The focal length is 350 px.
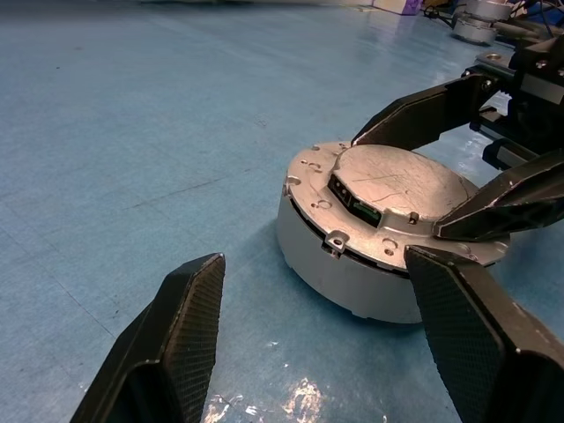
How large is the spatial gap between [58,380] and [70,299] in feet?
0.098

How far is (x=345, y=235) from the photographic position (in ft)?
0.391

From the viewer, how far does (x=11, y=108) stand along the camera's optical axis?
0.217 metres

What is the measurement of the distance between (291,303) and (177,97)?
20.6 cm

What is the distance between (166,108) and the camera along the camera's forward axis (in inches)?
10.14

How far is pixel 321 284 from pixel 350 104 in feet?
0.826

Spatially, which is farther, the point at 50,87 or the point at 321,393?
the point at 50,87

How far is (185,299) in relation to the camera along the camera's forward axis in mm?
76

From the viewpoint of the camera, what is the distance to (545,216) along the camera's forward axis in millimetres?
117

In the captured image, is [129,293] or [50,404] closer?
[50,404]

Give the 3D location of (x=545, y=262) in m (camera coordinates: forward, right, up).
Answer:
(0.195, 0.149, -0.027)

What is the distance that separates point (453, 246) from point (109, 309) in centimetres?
12.4

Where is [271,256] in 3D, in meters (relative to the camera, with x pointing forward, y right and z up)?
(0.161, -0.005, -0.020)

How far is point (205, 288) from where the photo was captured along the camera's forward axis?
9.1cm

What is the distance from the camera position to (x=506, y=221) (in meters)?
0.117

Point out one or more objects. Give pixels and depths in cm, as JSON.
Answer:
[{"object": "motor housing", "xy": [352, 276], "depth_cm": 12.1}]

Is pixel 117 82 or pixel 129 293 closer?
pixel 129 293

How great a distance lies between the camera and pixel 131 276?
0.452 feet
